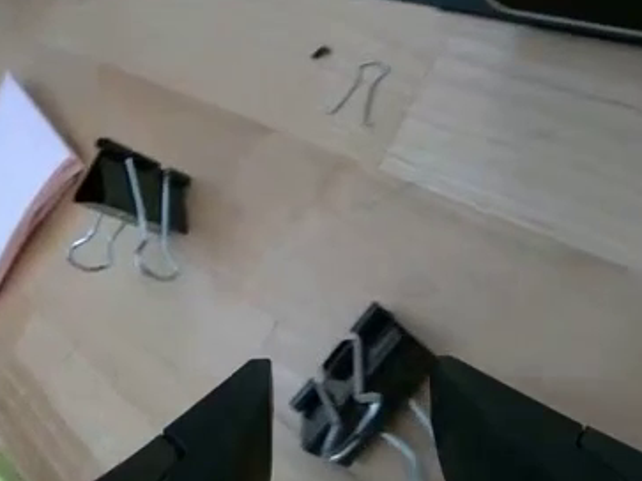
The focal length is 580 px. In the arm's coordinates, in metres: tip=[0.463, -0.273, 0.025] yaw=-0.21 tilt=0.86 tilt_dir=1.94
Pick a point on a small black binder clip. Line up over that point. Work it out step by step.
Small black binder clip: at (345, 397)
Spot straight below the gripper: (376, 385)
Gap right in the picture ≈ -0.009 m
Gap up in the picture ≈ -0.002 m
Picture right, in the arm's axes = (cos(yaw), sin(yaw)) = (cos(-0.21), sin(-0.21)) = (0.978, -0.208)
Picture up, in the arm's axes = (-sin(yaw), cos(yaw)) = (0.208, 0.978)
Move = gap right * picture right + gap up * picture up = -0.009 * (0.978, -0.208) + (-0.002) * (0.208, 0.978) = (-0.009, 0.000) m
Goal = tip + move = (0.463, -0.273) + (-0.009, 0.000) = (0.454, -0.273) m
Length of the move = sqrt((-0.009)^2 + 0.000^2) = 0.009 m
Lined up before moving (within 0.02 m)? 0.009 < 0.02, so yes
